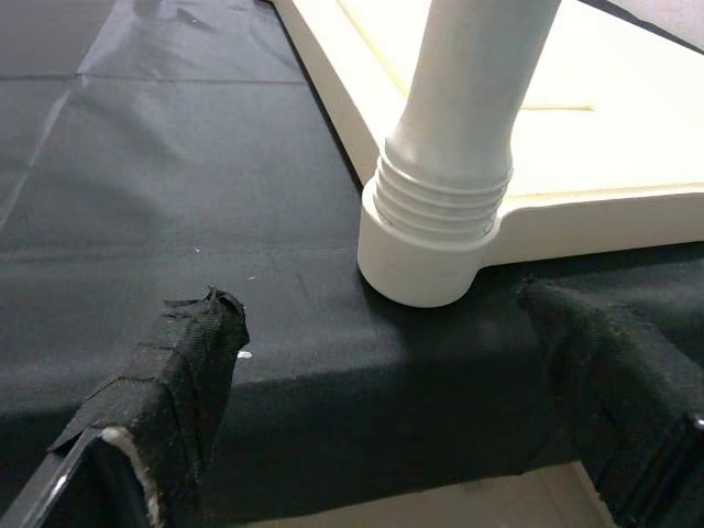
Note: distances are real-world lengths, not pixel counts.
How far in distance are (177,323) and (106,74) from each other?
337 mm

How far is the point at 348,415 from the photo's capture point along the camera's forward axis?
174mm

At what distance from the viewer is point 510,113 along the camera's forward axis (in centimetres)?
14.3

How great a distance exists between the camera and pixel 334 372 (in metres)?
0.17

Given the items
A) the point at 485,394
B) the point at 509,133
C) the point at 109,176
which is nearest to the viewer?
the point at 509,133

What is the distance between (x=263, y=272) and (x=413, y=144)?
0.09 m

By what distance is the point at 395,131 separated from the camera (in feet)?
0.52

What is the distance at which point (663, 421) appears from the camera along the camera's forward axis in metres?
0.06

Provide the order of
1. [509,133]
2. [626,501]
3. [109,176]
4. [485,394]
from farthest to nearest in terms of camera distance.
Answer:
[109,176], [485,394], [509,133], [626,501]

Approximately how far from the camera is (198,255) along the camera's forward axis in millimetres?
207

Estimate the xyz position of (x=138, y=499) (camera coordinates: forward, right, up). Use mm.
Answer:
(62, -30, -33)

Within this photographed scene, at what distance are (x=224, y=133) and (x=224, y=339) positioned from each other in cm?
23.2

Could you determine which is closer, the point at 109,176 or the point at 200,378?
the point at 200,378

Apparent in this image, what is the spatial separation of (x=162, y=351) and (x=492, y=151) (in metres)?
0.12

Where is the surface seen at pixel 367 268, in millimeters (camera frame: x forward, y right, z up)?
(193, 7, -1)

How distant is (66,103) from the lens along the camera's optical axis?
0.30 meters

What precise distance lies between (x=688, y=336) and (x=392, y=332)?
0.14m

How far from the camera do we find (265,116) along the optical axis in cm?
31.2

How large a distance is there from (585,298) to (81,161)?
0.27m

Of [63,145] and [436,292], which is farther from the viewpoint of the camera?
[63,145]

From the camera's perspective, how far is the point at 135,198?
233 millimetres

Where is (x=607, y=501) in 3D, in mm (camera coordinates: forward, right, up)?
(71, 42, -38)
